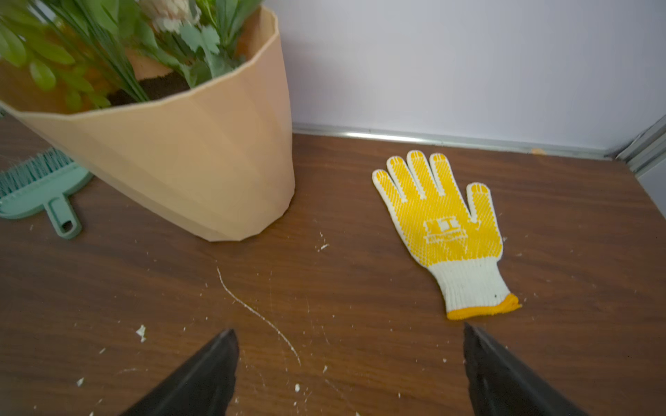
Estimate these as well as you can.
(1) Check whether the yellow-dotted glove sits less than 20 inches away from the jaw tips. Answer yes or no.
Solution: Yes
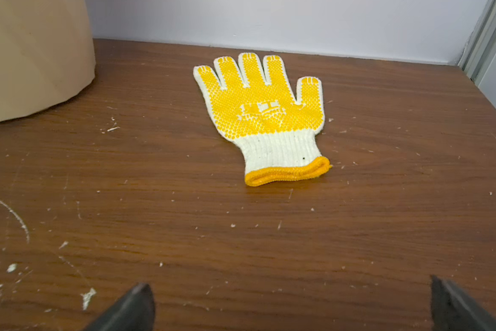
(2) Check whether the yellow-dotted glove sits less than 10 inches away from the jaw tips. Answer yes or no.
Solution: Yes
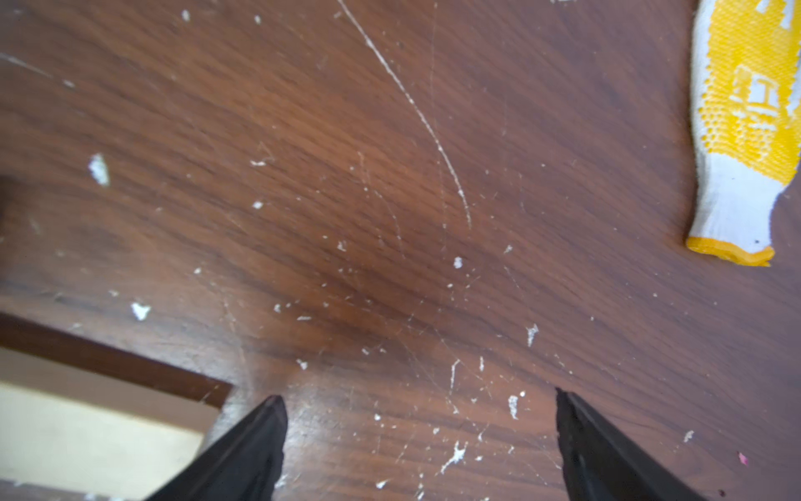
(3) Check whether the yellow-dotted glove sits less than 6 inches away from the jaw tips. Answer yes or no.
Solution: No
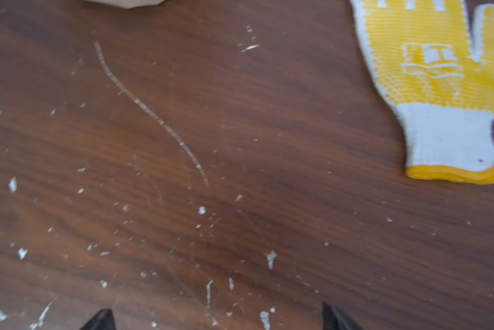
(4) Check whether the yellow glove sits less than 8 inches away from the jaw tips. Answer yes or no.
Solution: No
